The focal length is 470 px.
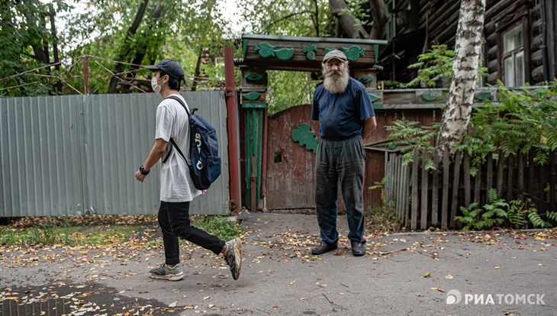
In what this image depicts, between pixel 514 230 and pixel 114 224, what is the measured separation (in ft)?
19.0

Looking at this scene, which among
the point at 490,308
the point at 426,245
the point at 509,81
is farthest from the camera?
the point at 509,81

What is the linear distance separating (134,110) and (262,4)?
8882 mm

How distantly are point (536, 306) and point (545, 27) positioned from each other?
6.80m

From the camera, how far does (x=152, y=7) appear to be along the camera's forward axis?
16.6 meters

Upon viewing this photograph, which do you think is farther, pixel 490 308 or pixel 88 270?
pixel 88 270

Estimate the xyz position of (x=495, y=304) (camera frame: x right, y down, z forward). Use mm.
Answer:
(1587, 1068, 3453)

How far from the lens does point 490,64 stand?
11.2 meters

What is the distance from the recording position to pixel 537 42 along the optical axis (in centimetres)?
905

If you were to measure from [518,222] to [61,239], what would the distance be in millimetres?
5921

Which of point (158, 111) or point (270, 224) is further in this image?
point (270, 224)

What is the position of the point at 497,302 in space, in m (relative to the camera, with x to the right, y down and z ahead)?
(1.62, 1.07, 3.48)

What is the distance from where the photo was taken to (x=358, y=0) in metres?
11.0

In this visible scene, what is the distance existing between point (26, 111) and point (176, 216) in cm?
452

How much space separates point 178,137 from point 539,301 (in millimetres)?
3121

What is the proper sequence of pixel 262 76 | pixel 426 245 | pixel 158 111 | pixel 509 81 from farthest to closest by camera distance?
pixel 509 81 → pixel 262 76 → pixel 426 245 → pixel 158 111

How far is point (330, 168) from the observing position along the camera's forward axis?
5.11 m

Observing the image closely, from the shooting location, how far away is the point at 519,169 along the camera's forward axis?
6.11 m

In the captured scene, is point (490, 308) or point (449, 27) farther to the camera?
point (449, 27)

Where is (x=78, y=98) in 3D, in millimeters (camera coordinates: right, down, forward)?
(-3055, -914, 7203)

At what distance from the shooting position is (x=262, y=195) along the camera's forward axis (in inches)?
317

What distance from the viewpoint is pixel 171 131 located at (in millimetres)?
4070

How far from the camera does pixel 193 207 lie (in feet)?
23.6
